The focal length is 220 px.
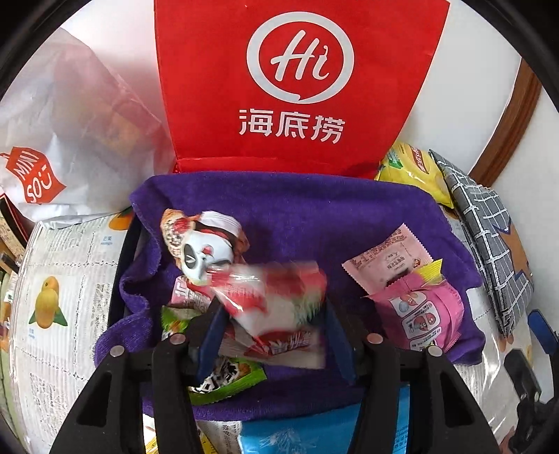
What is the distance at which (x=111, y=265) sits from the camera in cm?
17.0

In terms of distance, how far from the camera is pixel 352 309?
0.573 feet

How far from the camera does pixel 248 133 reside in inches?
6.91

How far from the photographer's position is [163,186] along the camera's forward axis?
7.47 inches

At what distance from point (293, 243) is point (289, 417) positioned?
15.0 centimetres

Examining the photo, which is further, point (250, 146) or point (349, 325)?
point (250, 146)

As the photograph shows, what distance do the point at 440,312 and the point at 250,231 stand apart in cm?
17.7

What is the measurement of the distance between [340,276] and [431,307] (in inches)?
3.59

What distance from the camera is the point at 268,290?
96mm

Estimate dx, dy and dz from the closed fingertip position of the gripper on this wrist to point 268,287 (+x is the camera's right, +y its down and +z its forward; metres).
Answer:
(-0.003, -0.014, -0.034)

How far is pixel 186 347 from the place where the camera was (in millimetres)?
70

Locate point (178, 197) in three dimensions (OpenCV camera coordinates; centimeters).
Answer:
(-9.8, -4.6, 19.8)

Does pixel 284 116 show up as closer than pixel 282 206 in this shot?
Yes

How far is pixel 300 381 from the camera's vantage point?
0.449 ft

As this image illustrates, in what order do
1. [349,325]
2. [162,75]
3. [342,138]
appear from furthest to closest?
1. [342,138]
2. [162,75]
3. [349,325]

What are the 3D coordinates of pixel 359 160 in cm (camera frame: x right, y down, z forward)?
(8.8, -8.6, 20.2)

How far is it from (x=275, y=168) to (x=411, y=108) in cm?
15.3

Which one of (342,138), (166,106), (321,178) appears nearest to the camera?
(166,106)

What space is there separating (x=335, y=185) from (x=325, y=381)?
0.188 meters

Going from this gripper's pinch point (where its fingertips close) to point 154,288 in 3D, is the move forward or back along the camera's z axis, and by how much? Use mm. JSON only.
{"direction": "forward", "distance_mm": 25}

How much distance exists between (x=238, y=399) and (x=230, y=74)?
23.7cm

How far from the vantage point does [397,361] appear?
60 millimetres

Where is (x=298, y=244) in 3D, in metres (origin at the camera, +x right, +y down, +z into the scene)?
(0.022, 0.002, 0.205)

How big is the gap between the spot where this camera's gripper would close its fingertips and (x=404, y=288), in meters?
0.096

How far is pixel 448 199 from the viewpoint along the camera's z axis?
26.3 centimetres

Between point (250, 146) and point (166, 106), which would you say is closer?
point (166, 106)

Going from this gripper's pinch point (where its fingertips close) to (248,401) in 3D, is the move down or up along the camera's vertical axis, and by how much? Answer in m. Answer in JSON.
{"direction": "down", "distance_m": 0.070}
